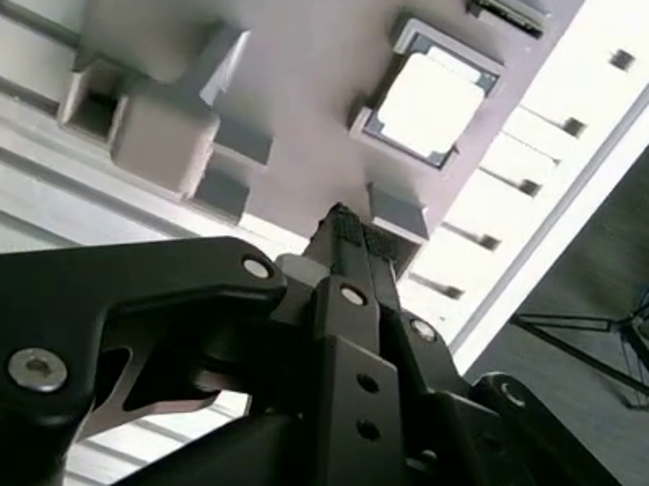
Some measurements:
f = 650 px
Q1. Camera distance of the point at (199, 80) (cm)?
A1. ~23.7 centimetres

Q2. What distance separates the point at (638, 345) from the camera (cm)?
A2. ~122.1 centimetres

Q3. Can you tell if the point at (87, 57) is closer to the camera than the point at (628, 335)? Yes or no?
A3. yes

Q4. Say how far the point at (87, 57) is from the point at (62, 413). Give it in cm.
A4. ~30.9 centimetres

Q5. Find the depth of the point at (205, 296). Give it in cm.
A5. ~9.9 centimetres

